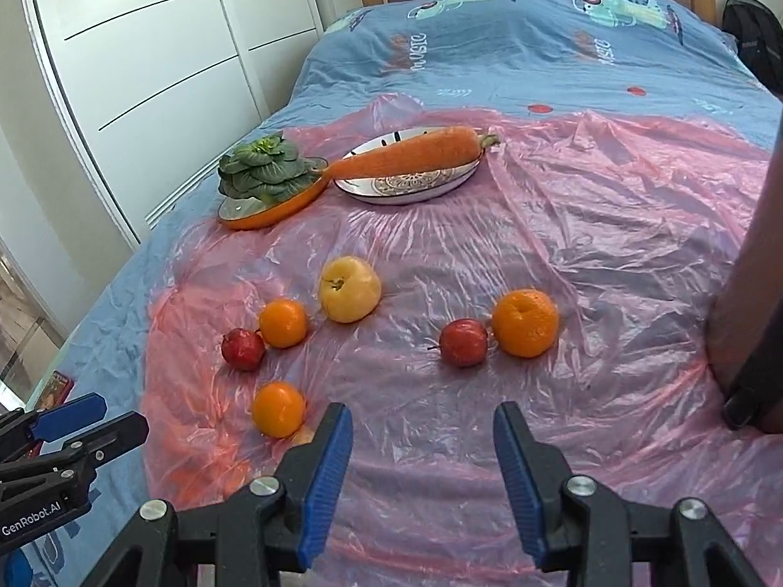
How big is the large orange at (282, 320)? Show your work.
Actual size ≈ 4.0 cm
Endpoints: (277, 299), (289, 347)
Apparent size = sqrt((289 - 277)^2 + (347 - 299)^2) = 49 px
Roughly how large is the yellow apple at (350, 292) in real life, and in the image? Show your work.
Actual size ≈ 5.3 cm
Endpoints: (350, 256), (350, 322)
Apparent size = 322 - 256 = 66 px
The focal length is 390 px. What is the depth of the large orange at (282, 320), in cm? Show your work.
Distance = focal length * actual size / apparent size = 390 * 4.0 / 49 = 31.8 cm
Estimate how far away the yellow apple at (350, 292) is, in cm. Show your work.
Distance = focal length * actual size / apparent size = 390 * 5.3 / 66 = 31.3 cm
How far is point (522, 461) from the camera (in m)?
0.087
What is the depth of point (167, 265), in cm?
42.0
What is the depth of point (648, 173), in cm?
35.1
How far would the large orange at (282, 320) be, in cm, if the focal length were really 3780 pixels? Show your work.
Distance = focal length * actual size / apparent size = 3780 * 4.0 / 49 = 308.6 cm
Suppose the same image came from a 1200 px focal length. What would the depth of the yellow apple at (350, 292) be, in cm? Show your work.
Distance = focal length * actual size / apparent size = 1200 * 5.3 / 66 = 96.4 cm
